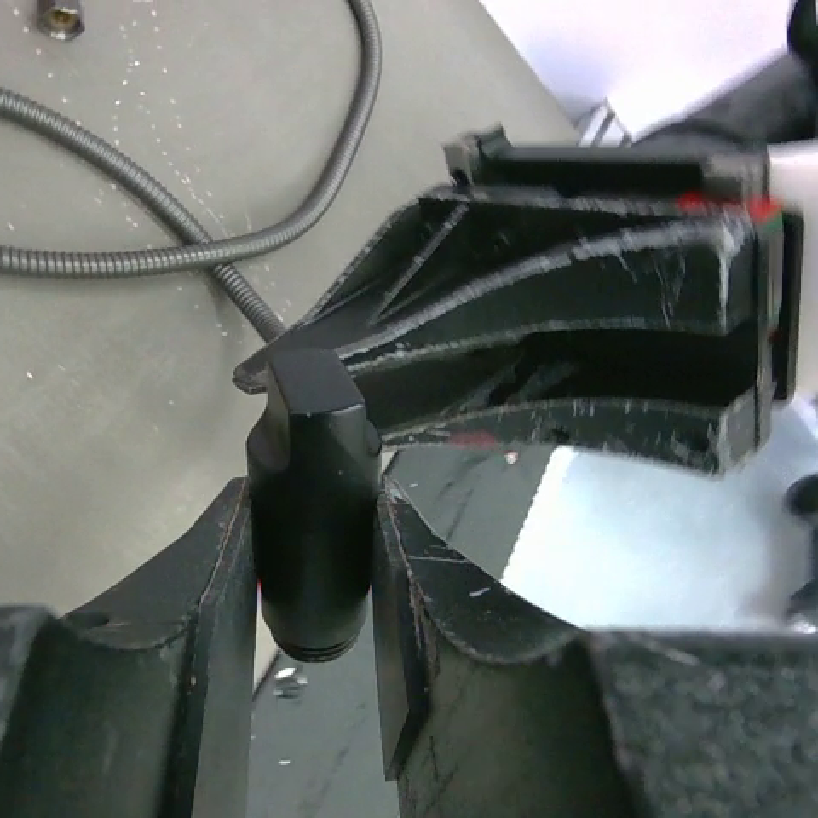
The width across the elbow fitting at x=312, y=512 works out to 2.2 centimeters.
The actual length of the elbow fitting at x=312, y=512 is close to 6.4 centimeters.
